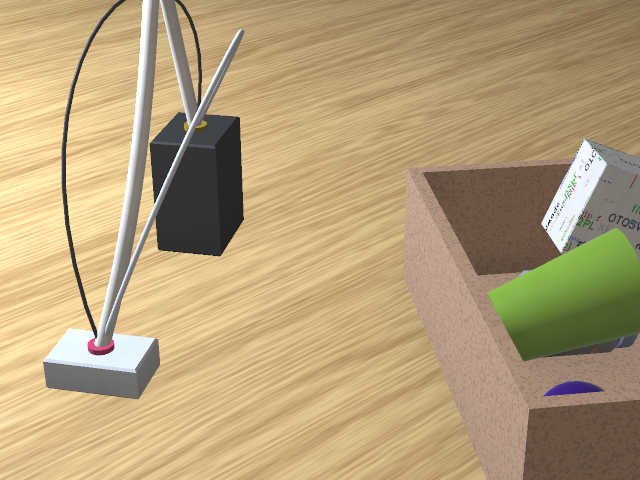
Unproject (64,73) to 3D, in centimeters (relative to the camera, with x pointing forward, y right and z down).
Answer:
(172.5, -38.7, -25.2)

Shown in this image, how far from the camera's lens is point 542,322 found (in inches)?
33.09

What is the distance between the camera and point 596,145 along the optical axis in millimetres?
987

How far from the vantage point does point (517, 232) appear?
113.0 centimetres

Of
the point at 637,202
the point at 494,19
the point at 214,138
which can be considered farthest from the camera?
the point at 494,19

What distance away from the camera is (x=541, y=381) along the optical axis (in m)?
0.978

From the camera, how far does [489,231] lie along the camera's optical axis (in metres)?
1.126

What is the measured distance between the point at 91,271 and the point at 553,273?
515 millimetres

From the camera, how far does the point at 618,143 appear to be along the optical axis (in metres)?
1.465

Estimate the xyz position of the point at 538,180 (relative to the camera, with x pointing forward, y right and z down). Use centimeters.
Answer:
(110.7, 21.3, -5.8)

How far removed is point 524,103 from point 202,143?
61.8 centimetres

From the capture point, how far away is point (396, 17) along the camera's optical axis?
1.986 meters

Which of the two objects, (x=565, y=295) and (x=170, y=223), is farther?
(x=170, y=223)

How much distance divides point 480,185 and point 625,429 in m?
0.388

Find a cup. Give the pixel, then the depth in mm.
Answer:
(573,299), 837 mm

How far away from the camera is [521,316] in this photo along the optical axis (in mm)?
843

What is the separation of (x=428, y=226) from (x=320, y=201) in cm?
31.4

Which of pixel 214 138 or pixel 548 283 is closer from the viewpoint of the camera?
pixel 548 283
